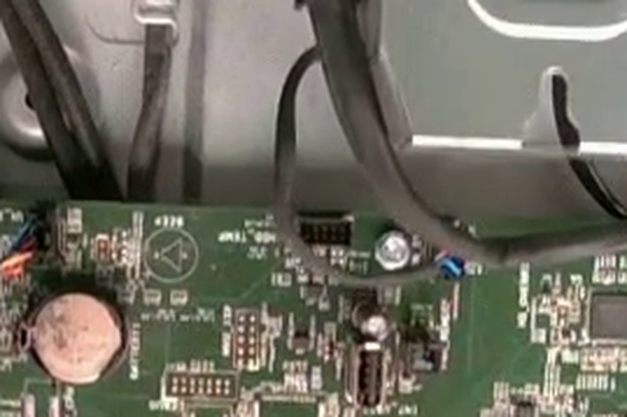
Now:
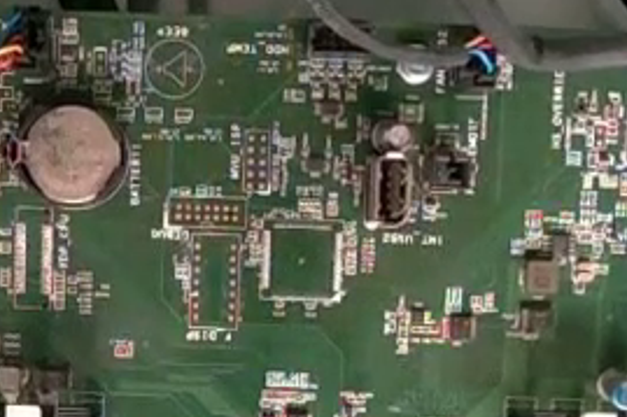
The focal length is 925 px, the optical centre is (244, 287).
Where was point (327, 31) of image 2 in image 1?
[309, 226]
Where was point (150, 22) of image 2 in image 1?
[148, 211]
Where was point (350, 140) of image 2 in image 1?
[332, 320]
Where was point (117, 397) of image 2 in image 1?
out of view
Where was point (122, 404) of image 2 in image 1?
out of view
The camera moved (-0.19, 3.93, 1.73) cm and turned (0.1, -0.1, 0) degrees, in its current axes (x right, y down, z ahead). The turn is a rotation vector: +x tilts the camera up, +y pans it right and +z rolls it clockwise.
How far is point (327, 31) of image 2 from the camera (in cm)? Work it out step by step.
In image 1: (309, 226)
Lens distortion: small
With the camera's turn undone = (309, 226) rotated by (-0.1, 0.1, 0) degrees = (311, 228)
Shift in y = 228 - 31 = 197 px
Pixels from centre = 228 - 287 = -59 px
Depth = (focal length * move down - pixels from centre * move ahead) / shift = (925 * 3.93 - (-59) * 1.73) / 197 = (3635.25 - (-102.07)) / 197 = 3737.32 / 197 = 19.0 cm
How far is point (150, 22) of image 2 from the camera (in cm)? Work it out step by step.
In image 1: (148, 211)
Lens distortion: small
With the camera's turn undone = (148, 211) rotated by (-0.1, 0.1, 0) degrees = (150, 213)
Shift in y = 213 - 22 = 191 px
Pixels from centre = 213 - 287 = -74 px
Depth = (focal length * move down - pixels from centre * move ahead) / shift = (925 * 3.93 - (-74) * 1.73) / 191 = (3635.25 - (-128.02)) / 191 = 3763.27 / 191 = 19.7 cm
